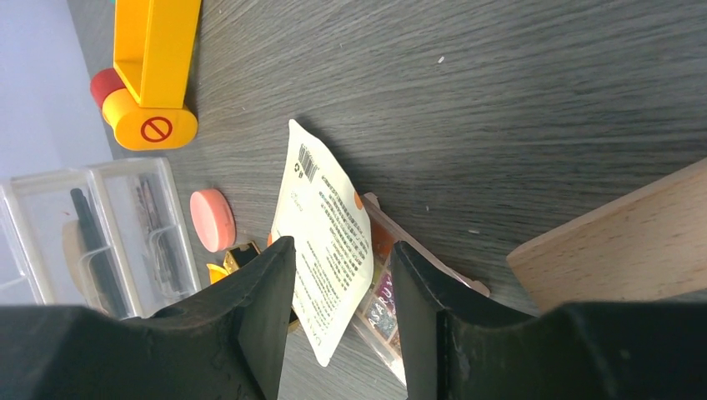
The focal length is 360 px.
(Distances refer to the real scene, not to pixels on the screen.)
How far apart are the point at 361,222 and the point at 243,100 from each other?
133mm

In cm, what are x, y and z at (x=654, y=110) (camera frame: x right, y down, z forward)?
(7.6, -2.4, 8.9)

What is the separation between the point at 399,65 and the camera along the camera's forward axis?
142mm

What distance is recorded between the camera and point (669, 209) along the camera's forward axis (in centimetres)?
8.1

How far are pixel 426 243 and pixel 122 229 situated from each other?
34.8cm

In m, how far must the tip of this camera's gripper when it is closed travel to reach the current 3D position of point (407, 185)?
0.039

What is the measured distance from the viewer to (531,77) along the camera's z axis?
4.26 inches

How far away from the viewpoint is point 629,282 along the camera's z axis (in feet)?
0.299

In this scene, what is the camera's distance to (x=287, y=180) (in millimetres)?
217

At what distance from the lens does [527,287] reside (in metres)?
0.112

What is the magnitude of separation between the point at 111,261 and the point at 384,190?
0.332m

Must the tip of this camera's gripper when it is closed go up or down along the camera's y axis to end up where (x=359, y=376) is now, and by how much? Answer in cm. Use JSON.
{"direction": "down", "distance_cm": 8.8}

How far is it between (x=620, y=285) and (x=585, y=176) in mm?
32

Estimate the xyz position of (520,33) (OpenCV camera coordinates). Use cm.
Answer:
(5.1, -5.1, 10.7)

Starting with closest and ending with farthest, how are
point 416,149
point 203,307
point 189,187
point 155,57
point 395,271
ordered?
point 203,307, point 395,271, point 416,149, point 155,57, point 189,187

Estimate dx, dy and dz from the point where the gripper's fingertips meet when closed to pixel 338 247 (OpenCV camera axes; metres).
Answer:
(-0.002, 0.003, 0.027)

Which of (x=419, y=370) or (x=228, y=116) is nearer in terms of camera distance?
(x=419, y=370)

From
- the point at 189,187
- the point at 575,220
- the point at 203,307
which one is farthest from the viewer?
the point at 189,187

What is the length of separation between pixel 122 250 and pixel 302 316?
24.9 centimetres

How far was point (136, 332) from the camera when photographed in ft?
0.137

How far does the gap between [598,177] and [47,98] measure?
823 mm

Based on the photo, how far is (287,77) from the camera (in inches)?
7.81

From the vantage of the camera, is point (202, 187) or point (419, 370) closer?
point (419, 370)

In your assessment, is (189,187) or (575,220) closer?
(575,220)

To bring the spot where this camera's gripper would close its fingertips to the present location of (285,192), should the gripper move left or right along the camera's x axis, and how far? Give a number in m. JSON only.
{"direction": "left", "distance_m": 0.036}

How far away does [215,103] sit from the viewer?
0.272m

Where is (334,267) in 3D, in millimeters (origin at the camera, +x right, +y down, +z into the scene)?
(-7, 31, 181)
